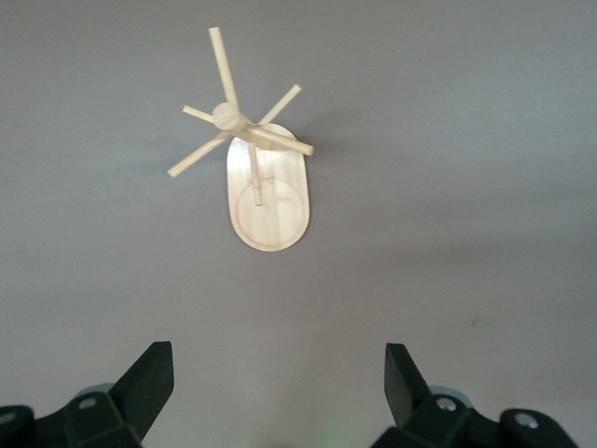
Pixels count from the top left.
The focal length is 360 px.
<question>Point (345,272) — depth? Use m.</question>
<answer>0.652 m</answer>
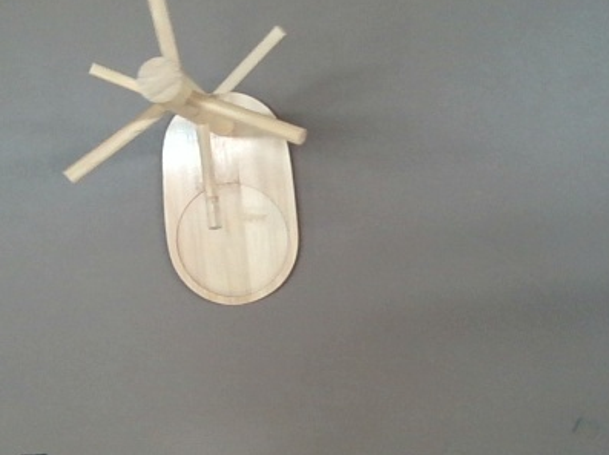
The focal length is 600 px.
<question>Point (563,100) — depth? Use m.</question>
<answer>0.624 m</answer>
